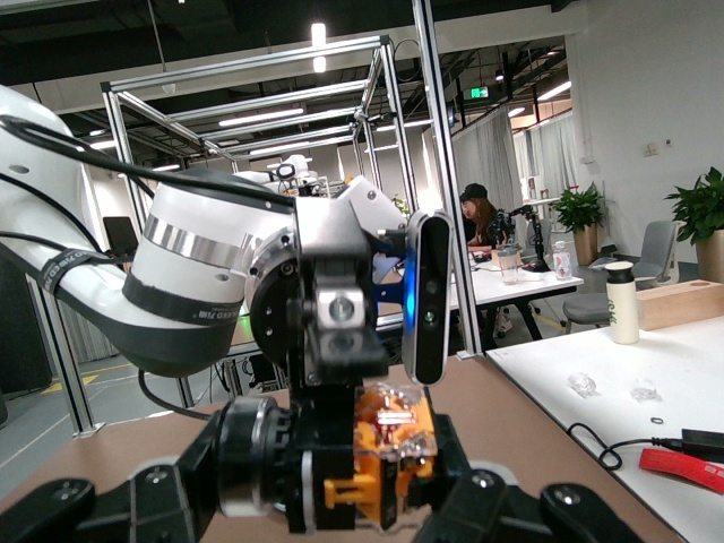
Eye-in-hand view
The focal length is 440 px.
Measured point to point, the spot at pixel (186, 501) and the switch at (389, 453) are 5.3 centimeters apart.
Seen from the camera, the spot at pixel (421, 224) lies at a depth of 19.3 centimeters.
Of the pair the switch at (389, 453) and the spot at pixel (442, 120), the one farther out is the spot at pixel (442, 120).
